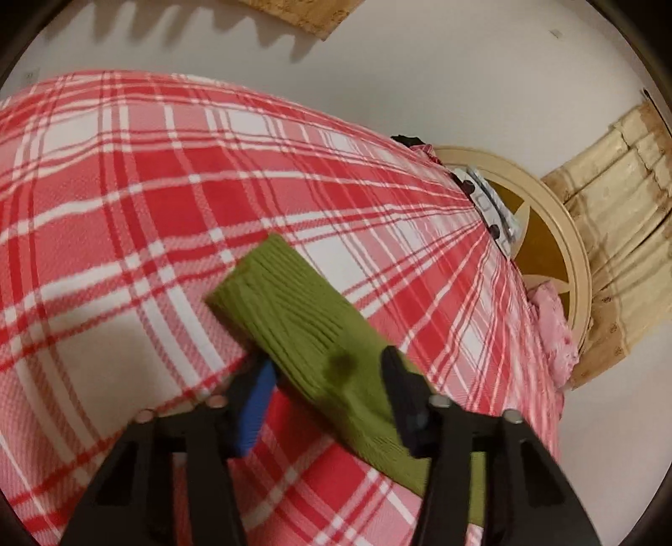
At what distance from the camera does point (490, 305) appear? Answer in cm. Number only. 41.9
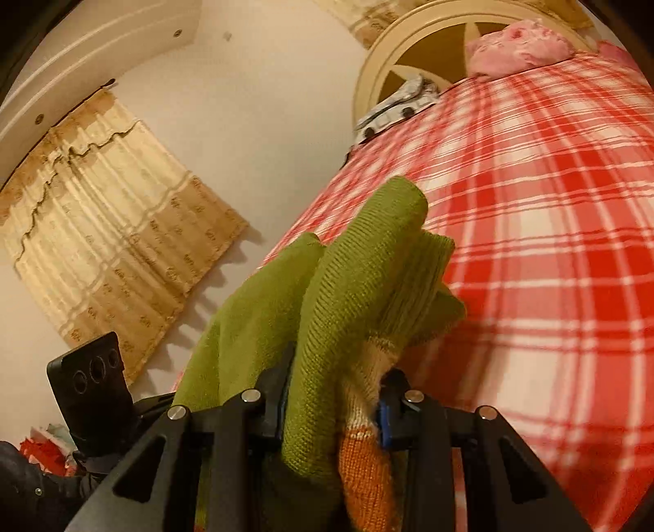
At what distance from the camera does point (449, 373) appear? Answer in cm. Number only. 16.6
